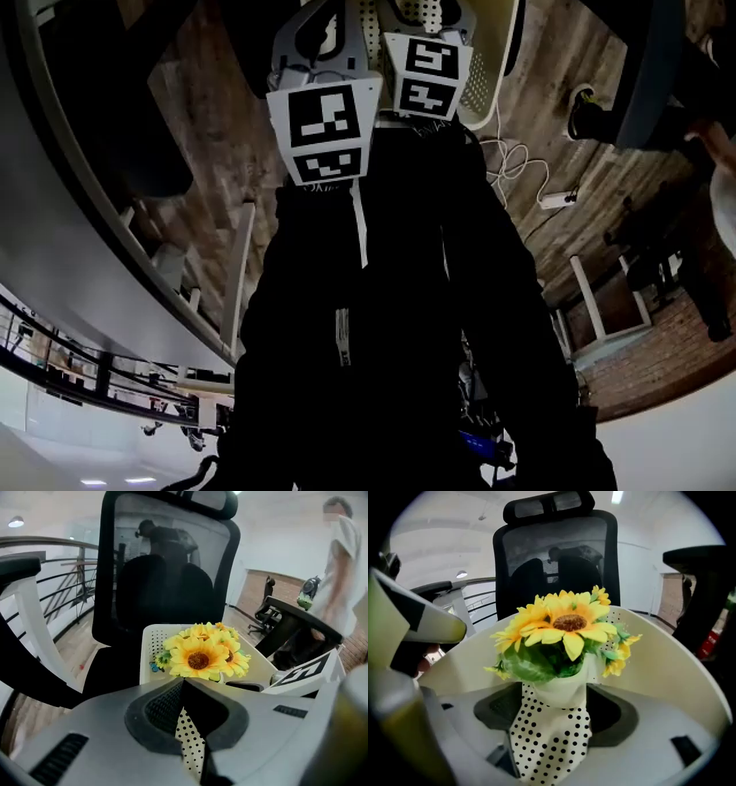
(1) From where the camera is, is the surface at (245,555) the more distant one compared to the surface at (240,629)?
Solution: yes
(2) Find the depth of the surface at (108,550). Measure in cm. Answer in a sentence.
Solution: The surface at (108,550) has a depth from the camera of 17.2 cm.
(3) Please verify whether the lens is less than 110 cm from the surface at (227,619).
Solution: no
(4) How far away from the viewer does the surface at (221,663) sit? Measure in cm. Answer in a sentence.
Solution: The distance from the camera to the surface at (221,663) is 15.8 cm.
